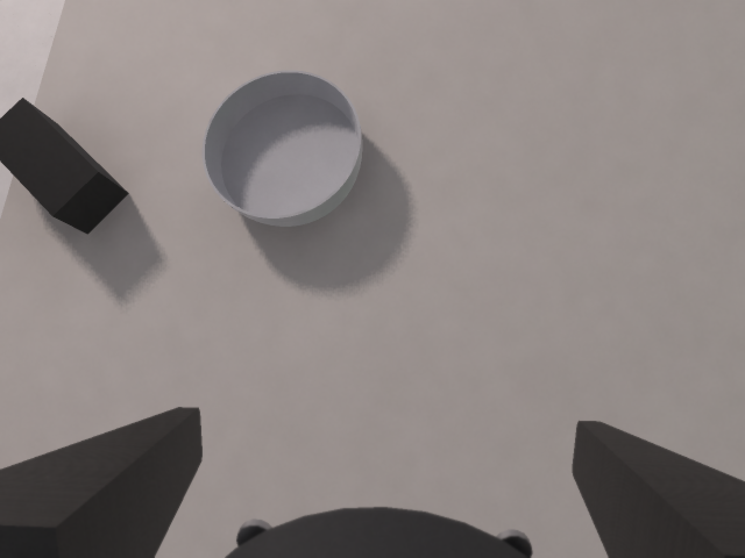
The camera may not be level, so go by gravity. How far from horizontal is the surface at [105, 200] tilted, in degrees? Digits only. 90
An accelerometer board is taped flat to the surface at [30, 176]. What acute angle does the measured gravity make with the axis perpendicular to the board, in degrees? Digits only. 0
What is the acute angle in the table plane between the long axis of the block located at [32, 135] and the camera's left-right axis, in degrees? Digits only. 43
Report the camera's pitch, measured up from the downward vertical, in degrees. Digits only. 16
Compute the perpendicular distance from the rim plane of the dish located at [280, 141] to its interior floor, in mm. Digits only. 19
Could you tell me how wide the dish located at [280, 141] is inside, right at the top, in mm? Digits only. 90
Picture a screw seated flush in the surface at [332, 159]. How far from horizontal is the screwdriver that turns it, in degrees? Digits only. 90
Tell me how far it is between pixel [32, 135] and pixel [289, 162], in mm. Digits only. 153
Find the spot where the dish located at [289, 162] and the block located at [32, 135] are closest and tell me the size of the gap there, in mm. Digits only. 59
